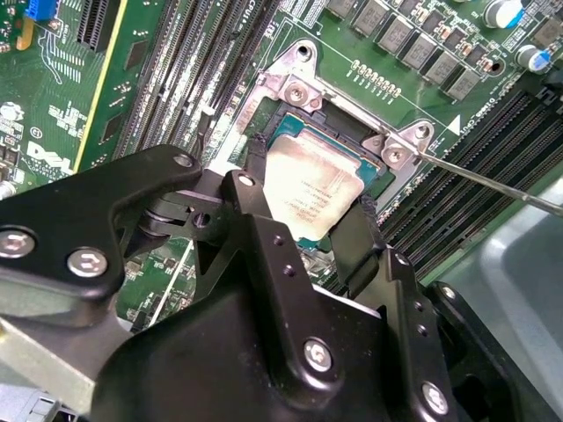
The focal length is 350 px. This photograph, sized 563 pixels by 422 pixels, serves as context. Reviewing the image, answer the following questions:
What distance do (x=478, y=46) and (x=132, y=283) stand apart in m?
0.201

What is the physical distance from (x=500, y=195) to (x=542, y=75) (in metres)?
0.051

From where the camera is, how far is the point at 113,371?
0.054 meters

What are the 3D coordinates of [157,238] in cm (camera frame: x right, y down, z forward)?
(-3.7, 0.9, 10.6)

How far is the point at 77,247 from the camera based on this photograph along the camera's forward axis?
63 millimetres

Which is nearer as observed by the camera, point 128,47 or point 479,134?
point 128,47

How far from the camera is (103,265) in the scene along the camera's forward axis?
0.206 feet

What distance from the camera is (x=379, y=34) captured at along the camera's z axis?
11.7cm

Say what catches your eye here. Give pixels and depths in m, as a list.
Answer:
- thin metal locking lever (475, 175): 0.143 m
- cpu (310, 200): 0.150 m

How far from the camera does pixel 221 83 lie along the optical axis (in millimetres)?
132

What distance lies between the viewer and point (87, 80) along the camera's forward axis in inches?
5.39

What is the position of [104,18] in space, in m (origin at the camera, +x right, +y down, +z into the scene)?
(-0.058, -0.063, 0.114)

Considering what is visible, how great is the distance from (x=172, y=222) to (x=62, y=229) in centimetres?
4.0

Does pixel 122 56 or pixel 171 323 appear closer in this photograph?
pixel 171 323

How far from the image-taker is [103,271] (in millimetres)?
62

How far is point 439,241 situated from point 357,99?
0.081 meters

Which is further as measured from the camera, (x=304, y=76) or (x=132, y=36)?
(x=304, y=76)

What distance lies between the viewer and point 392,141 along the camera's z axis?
138mm
